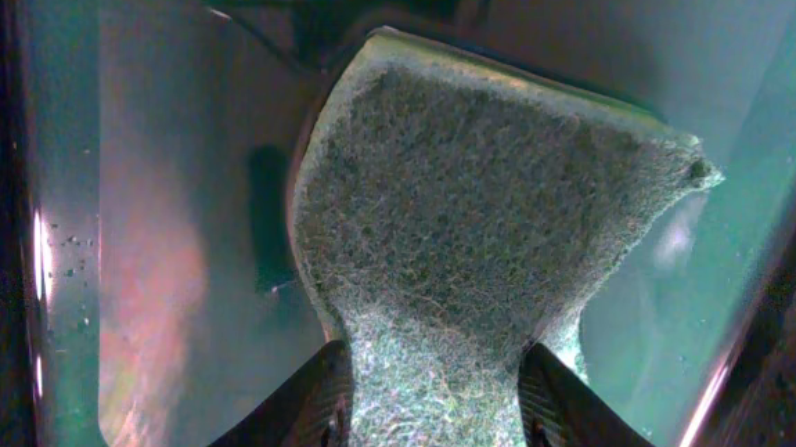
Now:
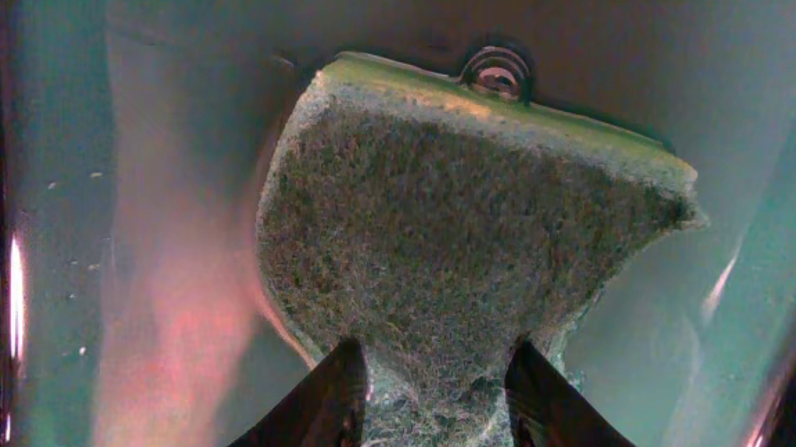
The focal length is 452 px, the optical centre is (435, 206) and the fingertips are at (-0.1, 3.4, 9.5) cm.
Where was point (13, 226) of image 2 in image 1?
[35, 203]
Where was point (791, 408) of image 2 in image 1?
[743, 361]
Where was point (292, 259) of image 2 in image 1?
[331, 230]
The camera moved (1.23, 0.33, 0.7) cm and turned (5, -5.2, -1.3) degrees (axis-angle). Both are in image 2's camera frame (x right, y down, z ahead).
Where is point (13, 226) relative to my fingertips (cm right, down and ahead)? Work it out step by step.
In image 1: (35, 203)
Lens distortion: small
Corrected for the turn = (35, 203) rotated by (-5, 5.2, 1.3) degrees = (102, 233)
Disparity in x = 102 - 13 = 89 px
Pixels from centre = 102 - 435 = -333 px
Depth = (focal length · move right - pixels from centre · move ahead) / disparity = (452 · 1.23 - (-333) · 0.7) / 89 = (555.96 - (-233.1)) / 89 = 789.06 / 89 = 8.9 cm
Right of the camera = (x - centre x) · depth / focal length = (13 - 435) · 8.9 / 452 = -8.3 cm
Down from the camera = (y - centre y) · depth / focal length = (226 - 206) · 8.9 / 452 = 0.4 cm
From the fingertips = (right, down, depth) - fingertips = (-8.3, 0.4, 8.9) - (-0.1, 3.4, 9.5) = (-8.2, -3.0, -0.6) cm
Between the fingers? no
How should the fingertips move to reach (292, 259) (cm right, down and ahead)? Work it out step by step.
In image 1: (331, 230)
Lens distortion: small
Corrected for the turn = (331, 230) rotated by (-5, 5.2, 1.3) degrees = (372, 267)
Disparity in x = 372 - 292 = 80 px
Pixels from centre = 372 - 435 = -63 px
Depth = (focal length · move right - pixels from centre · move ahead) / disparity = (452 · 1.23 - (-63) · 0.7) / 80 = (555.96 - (-44.1)) / 80 = 600.06 / 80 = 7.5 cm
Right of the camera = (x - centre x) · depth / focal length = (292 - 435) · 7.5 / 452 = -2.4 cm
Down from the camera = (y - centre y) · depth / focal length = (259 - 206) · 7.5 / 452 = 0.9 cm
From the fingertips = (right, down, depth) - fingertips = (-2.4, 0.9, 7.5) - (-0.1, 3.4, 9.5) = (-2.3, -2.5, -2.0) cm
Between the fingers? no
